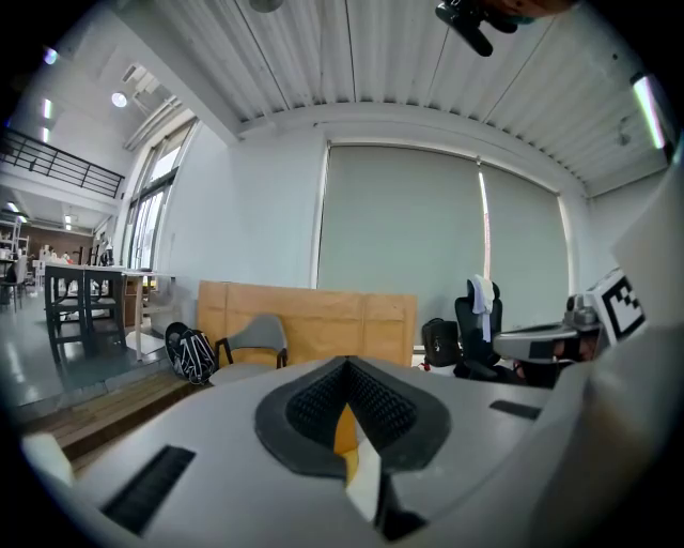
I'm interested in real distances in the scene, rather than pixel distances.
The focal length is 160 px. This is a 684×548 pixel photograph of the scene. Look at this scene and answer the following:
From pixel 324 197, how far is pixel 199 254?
1.488m

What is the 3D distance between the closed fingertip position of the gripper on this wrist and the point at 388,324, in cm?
114.4

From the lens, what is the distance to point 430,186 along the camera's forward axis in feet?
4.516

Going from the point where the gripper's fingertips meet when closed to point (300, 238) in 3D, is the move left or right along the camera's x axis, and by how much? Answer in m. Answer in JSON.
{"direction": "left", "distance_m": 0.360}

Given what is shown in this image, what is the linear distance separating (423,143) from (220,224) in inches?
90.84

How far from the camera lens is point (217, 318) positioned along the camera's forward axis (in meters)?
1.262

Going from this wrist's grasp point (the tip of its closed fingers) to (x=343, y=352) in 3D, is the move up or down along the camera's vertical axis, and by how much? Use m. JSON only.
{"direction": "down", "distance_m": 0.550}

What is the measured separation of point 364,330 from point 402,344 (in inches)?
12.18

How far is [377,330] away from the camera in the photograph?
1.160 metres

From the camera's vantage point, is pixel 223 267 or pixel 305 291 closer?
pixel 305 291

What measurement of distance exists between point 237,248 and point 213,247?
35.2 centimetres

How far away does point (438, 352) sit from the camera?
3.811 feet

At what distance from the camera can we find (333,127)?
132.5cm

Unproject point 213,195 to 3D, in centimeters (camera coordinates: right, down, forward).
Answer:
(-148.6, -90.8, 143.6)

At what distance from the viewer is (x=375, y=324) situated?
1.165m

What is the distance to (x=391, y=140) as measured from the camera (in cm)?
138.0

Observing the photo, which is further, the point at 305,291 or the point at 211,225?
the point at 211,225

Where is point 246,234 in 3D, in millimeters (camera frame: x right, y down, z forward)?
(-908, -373, 1355)

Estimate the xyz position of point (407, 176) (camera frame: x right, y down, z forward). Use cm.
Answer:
(64.2, -98.4, 139.8)

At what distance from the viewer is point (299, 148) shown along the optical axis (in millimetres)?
1347

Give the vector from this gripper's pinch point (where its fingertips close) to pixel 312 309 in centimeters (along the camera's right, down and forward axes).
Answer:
(-24.4, 21.7, 109.9)

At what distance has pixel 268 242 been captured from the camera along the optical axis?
132.5cm

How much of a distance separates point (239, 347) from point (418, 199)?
2.012m

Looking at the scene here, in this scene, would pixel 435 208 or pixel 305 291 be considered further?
pixel 435 208

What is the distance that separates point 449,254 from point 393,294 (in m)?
0.733
